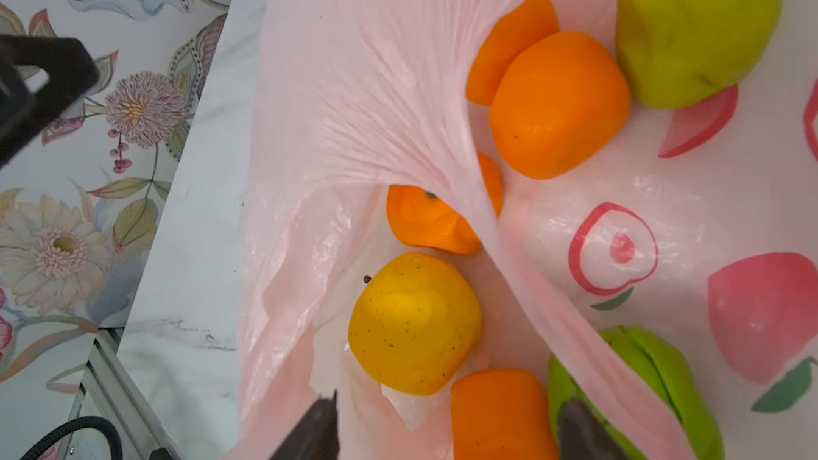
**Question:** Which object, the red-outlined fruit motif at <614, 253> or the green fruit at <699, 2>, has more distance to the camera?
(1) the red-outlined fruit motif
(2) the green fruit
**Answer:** 1

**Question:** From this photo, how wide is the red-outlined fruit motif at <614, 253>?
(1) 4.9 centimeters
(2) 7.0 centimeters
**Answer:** 1

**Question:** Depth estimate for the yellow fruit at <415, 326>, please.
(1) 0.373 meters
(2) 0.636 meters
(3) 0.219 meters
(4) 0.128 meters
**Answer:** 3

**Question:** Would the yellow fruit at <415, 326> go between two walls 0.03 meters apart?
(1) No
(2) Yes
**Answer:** 1

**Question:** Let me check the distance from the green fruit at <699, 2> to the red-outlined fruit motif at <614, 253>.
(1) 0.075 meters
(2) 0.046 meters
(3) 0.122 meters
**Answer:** 3

